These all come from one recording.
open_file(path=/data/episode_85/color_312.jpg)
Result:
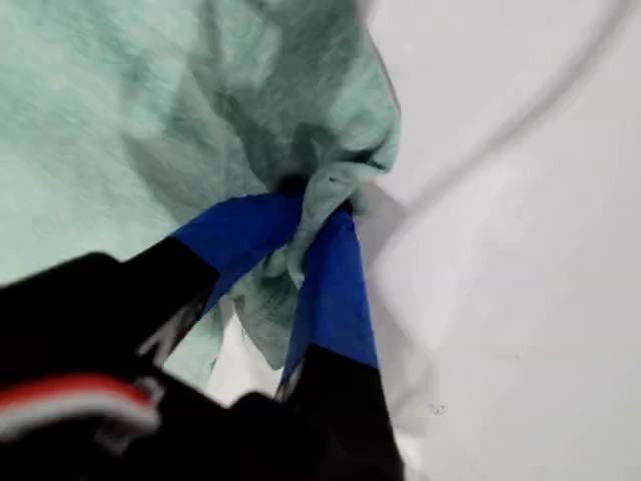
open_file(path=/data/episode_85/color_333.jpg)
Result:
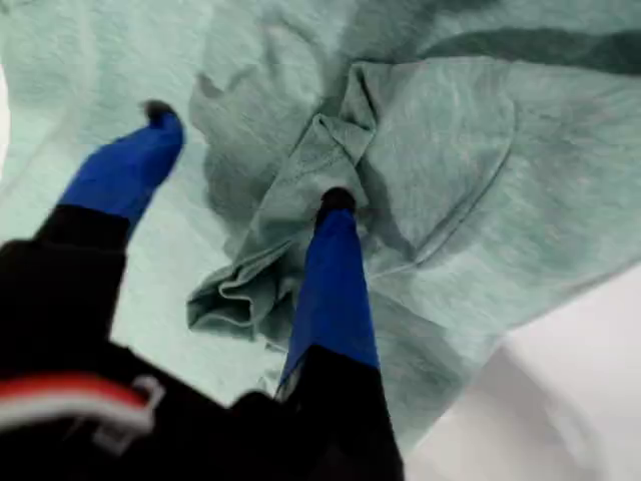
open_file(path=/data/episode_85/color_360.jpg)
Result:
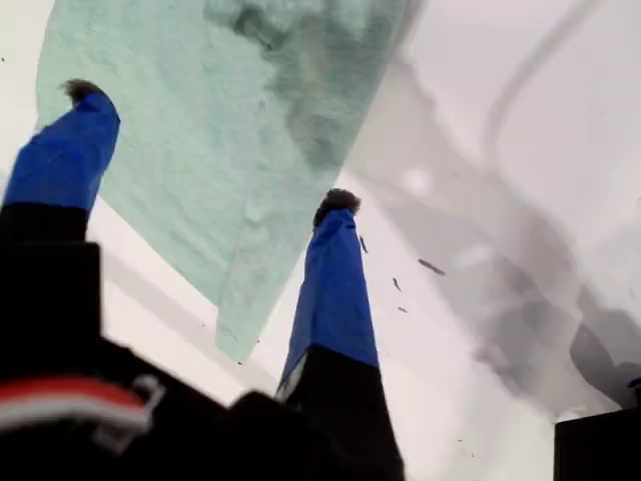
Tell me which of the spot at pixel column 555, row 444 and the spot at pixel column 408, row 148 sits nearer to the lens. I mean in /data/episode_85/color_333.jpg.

The spot at pixel column 408, row 148.

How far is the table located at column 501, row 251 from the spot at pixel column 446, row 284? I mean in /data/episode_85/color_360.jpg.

36 millimeters.

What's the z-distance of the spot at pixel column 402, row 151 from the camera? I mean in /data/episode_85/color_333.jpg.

155 millimeters.

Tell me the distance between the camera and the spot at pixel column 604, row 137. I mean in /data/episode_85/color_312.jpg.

145 millimeters.

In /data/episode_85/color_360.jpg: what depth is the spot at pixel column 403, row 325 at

292 millimeters.

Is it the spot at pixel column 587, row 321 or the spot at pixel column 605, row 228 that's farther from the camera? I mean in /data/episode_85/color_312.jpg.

The spot at pixel column 587, row 321.

